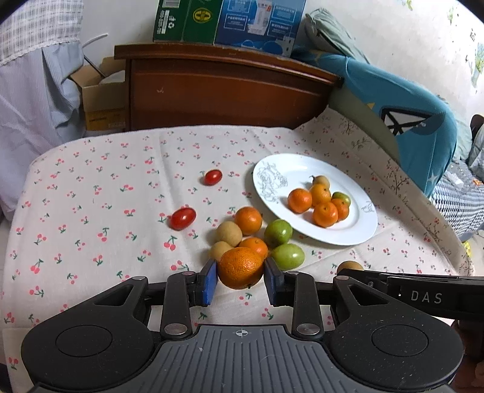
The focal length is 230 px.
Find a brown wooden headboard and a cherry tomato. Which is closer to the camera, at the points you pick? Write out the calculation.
Brown wooden headboard: at (177, 83), depth ≈ 37.9 cm
Cherry tomato: at (182, 219), depth ≈ 23.2 cm
Compare the depths: 23.2 < 37.9
Answer: cherry tomato
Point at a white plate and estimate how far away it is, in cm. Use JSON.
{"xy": [278, 173], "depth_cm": 35.1}
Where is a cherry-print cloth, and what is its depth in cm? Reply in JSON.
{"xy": [89, 227], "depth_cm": 20.9}
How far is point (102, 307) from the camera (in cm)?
6.2
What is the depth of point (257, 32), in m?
0.512
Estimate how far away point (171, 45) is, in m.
0.309
